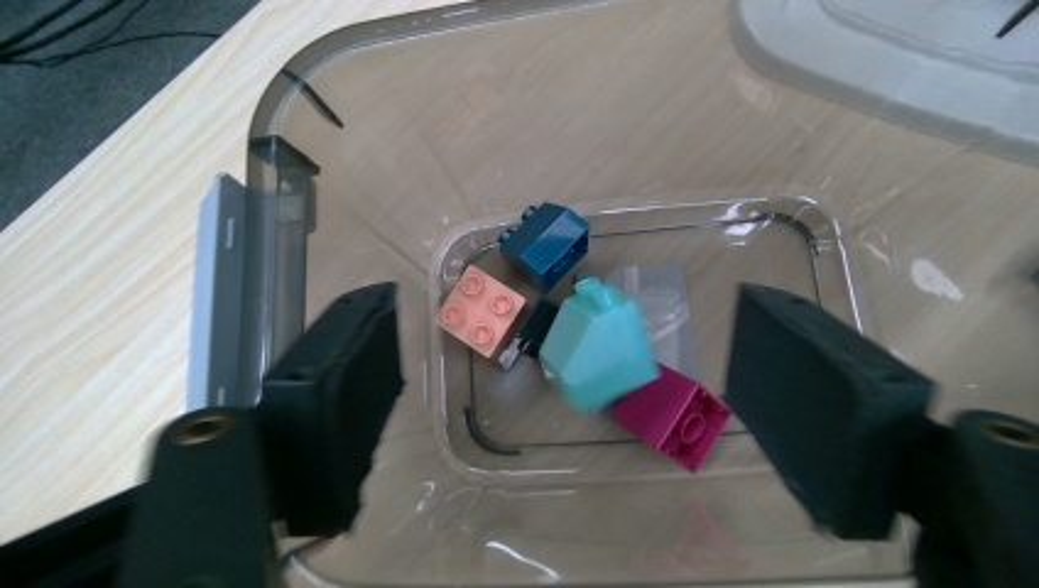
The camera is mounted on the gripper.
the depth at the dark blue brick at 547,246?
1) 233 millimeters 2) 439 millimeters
1)
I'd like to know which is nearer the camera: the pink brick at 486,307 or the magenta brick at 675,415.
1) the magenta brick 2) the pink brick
1)
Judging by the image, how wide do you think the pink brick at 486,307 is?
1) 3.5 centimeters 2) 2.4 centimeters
1)
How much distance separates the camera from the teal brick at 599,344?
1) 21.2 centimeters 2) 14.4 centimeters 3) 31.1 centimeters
1)
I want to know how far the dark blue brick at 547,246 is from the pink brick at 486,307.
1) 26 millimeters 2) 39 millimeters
2)
